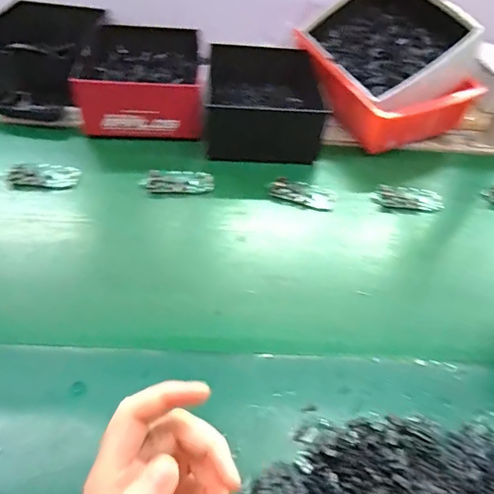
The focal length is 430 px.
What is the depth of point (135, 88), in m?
0.699
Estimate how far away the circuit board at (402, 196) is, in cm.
63.9
